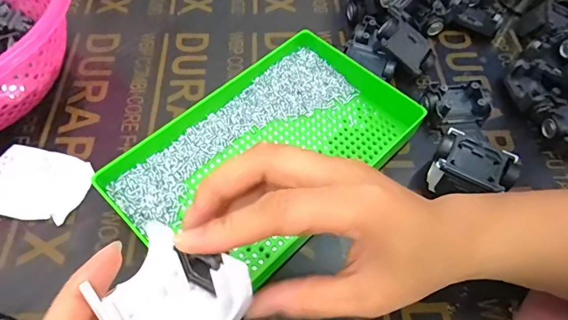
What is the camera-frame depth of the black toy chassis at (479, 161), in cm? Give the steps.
Opposite edges: (427, 170), (520, 169)
Actual span across the view ≈ 7.7 cm
Apparent span = sqrt((520 - 427)^2 + (170 - 169)^2) = 93 px
Focal length ≈ 400 px
Depth = focal length * actual span / apparent span = 400 * 7.7 / 93 = 33.1 cm
